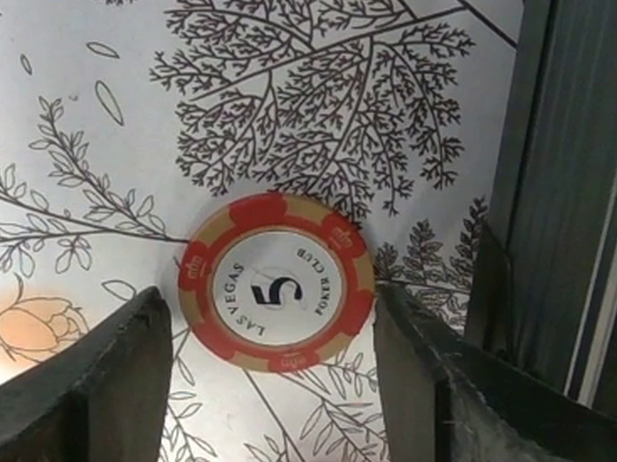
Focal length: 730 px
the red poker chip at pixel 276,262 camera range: 15 centimeters
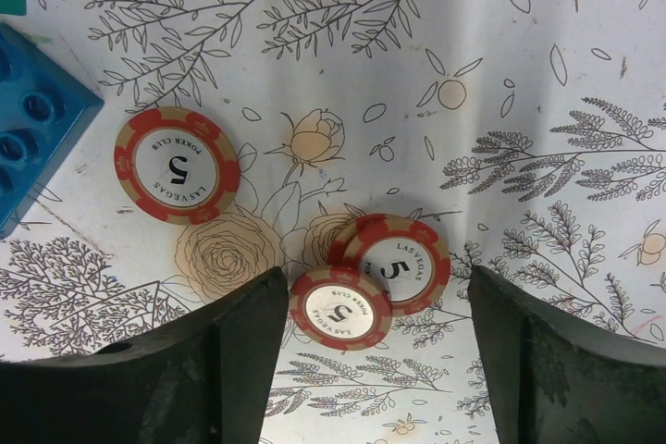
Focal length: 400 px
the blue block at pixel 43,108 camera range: 11 centimeters
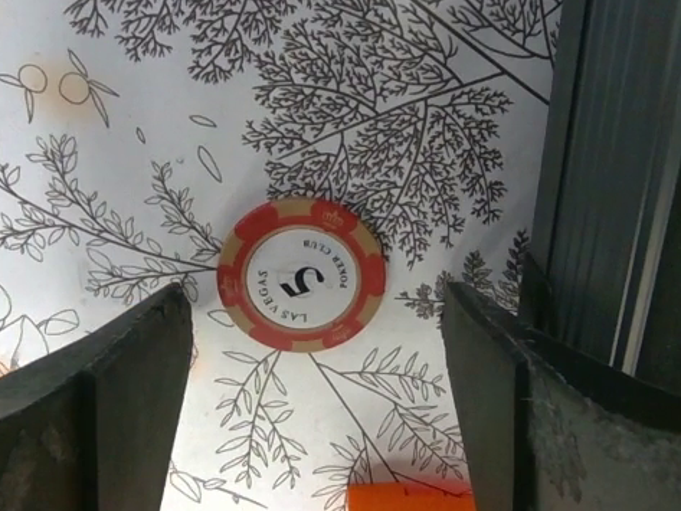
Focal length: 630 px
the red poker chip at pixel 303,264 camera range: 15 centimeters
